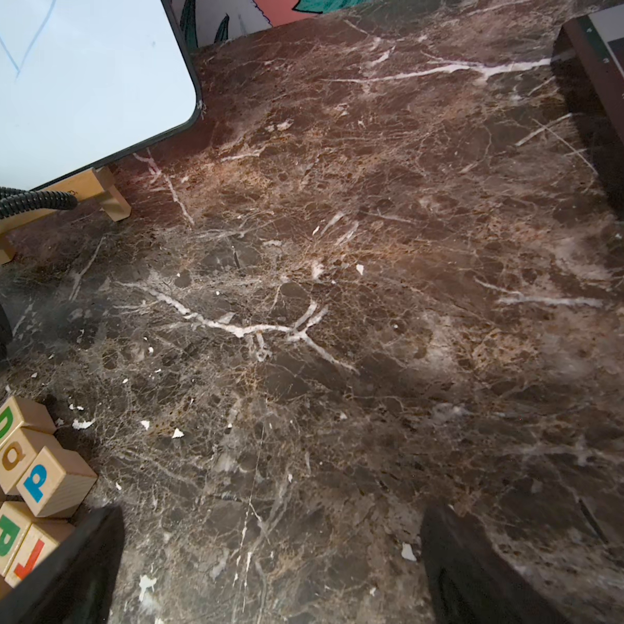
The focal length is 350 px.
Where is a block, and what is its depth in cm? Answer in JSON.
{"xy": [60, 477], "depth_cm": 21.9}
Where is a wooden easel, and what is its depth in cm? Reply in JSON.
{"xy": [87, 185], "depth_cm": 31.1}
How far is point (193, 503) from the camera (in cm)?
21.4
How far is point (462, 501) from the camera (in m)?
0.172
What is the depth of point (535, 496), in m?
0.164
